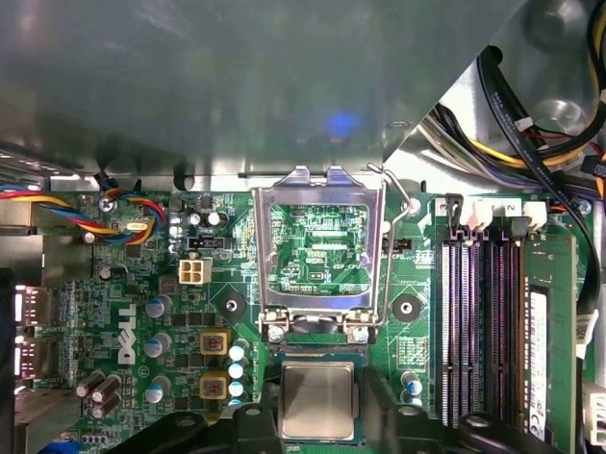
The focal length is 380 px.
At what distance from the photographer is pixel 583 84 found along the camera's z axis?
172 mm

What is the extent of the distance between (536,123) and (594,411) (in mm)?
121

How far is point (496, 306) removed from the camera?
156 millimetres

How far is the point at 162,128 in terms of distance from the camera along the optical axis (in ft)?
0.337

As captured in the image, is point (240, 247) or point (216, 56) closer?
point (216, 56)

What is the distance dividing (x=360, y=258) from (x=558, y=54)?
0.132m

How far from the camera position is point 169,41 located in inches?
2.27

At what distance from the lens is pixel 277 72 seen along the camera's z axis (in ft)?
0.224

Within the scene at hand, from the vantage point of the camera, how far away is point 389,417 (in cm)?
11.2

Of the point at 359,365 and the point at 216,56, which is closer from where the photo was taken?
the point at 216,56

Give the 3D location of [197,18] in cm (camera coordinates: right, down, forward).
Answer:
(-1.4, -2.8, 5.2)

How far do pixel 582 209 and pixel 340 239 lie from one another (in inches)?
4.06

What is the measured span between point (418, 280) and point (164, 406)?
0.124 m

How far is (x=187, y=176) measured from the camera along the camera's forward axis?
176 millimetres

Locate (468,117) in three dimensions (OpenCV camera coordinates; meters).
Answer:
(0.076, -0.050, 0.174)

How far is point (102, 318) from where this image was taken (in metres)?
0.167

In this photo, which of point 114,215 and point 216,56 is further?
point 114,215
